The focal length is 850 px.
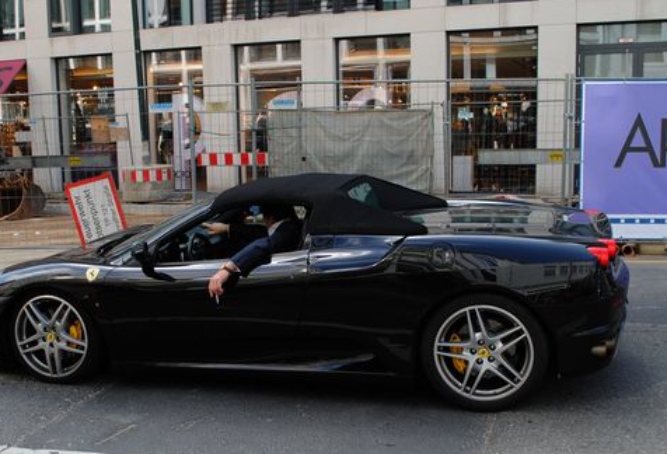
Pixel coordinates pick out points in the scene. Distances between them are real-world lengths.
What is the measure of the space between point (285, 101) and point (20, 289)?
335 inches

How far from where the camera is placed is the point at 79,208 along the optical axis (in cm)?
944

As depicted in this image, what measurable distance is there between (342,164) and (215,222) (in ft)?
22.9

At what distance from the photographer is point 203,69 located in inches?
870

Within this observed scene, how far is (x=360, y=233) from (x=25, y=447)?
7.46 feet

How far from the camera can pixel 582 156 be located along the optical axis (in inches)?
425

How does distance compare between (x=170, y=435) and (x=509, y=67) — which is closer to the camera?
(x=170, y=435)

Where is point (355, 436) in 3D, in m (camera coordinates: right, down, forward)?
(0.12, 1.16, 4.68)

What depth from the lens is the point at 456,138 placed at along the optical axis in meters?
12.1

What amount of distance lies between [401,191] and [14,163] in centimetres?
970

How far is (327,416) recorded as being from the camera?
198 inches

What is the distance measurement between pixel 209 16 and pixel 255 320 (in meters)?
18.4

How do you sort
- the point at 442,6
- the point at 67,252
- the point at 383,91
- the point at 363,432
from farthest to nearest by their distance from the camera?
the point at 442,6
the point at 383,91
the point at 67,252
the point at 363,432

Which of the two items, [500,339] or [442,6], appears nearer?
[500,339]

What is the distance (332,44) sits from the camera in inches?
822

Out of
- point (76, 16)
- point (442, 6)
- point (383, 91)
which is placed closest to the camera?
point (383, 91)

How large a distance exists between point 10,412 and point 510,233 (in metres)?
3.26

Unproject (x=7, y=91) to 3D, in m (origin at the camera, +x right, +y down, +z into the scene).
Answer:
(-9.04, -3.75, 23.44)

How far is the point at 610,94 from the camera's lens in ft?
35.1

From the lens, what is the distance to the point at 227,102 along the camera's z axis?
13.7 m

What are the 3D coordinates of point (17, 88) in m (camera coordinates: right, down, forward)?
(-9.06, -3.96, 24.23)

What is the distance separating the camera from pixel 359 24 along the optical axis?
20.6 meters

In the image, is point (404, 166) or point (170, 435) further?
point (404, 166)
